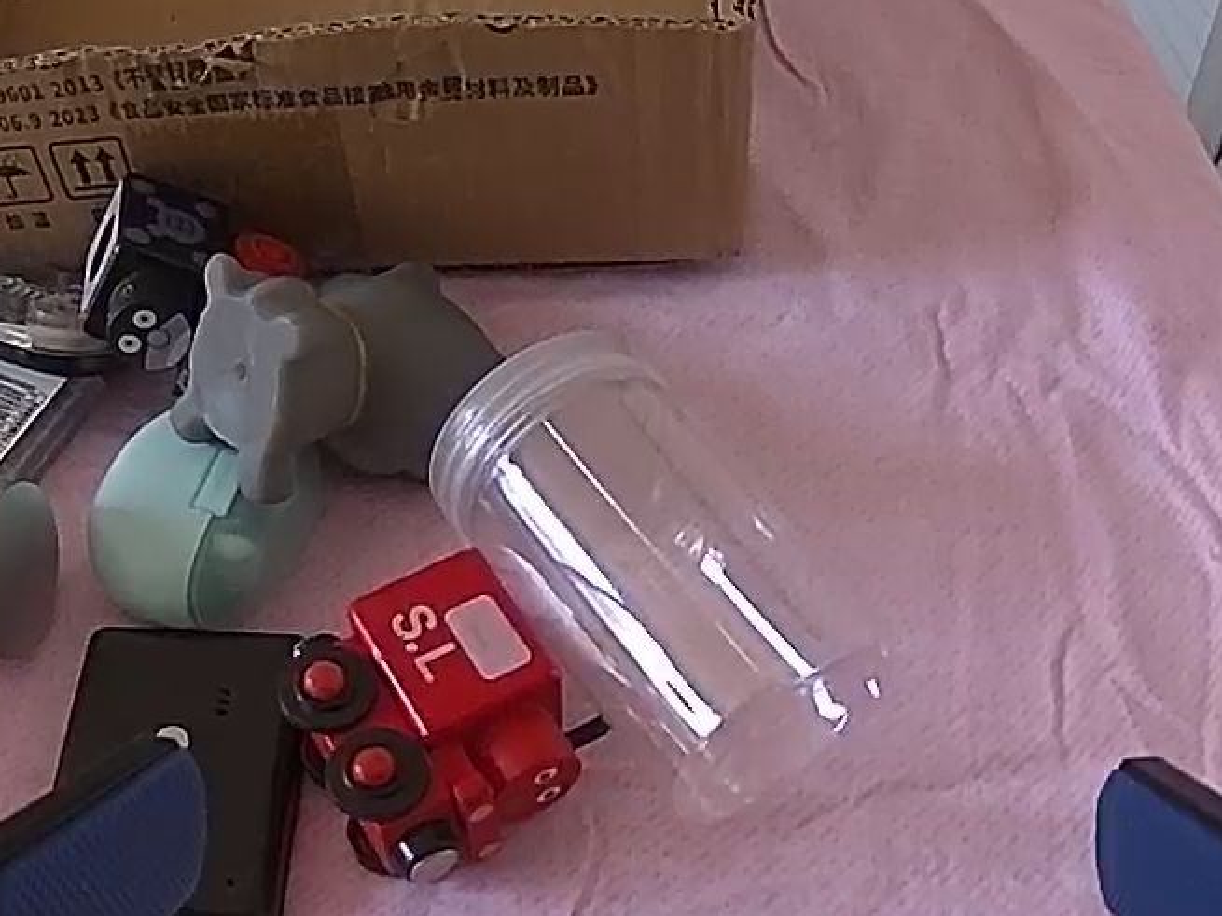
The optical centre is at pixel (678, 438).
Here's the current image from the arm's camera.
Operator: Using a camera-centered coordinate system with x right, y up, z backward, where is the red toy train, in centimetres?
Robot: (-3.9, -5.2, -24.7)
